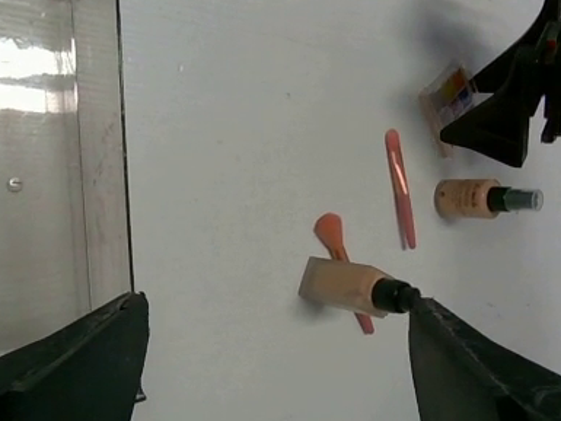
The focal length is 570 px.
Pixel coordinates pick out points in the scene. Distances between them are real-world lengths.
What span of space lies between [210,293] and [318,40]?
0.210m

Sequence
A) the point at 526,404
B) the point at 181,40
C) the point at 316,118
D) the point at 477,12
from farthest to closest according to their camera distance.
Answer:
the point at 477,12 → the point at 316,118 → the point at 181,40 → the point at 526,404

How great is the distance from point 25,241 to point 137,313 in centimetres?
20.4

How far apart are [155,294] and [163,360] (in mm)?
45

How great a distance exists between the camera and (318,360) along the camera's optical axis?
458 mm

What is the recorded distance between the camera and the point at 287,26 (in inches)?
16.79

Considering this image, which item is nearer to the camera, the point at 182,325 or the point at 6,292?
the point at 6,292

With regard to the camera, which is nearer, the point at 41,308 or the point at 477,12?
the point at 41,308

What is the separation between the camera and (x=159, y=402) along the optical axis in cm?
37.1

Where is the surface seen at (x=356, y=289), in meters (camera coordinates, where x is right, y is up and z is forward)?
(0.054, -0.056, 0.401)

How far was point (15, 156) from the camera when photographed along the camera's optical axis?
313mm

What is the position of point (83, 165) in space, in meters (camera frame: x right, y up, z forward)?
(-0.114, 0.026, 0.337)

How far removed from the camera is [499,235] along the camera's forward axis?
2.034 ft

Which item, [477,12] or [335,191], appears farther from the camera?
[477,12]

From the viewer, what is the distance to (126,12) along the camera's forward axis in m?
0.350

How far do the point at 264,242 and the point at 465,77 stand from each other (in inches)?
11.23

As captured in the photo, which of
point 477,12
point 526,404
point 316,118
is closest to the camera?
point 526,404

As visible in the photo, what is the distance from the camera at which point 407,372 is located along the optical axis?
1.741 feet

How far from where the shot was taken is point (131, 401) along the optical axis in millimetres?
137

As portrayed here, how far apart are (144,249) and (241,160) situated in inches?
3.67

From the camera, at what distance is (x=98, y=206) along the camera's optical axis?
13.16 inches

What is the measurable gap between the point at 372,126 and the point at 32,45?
0.891 feet

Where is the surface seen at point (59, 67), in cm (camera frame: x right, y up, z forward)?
(-12.4, 7.9, 32.7)
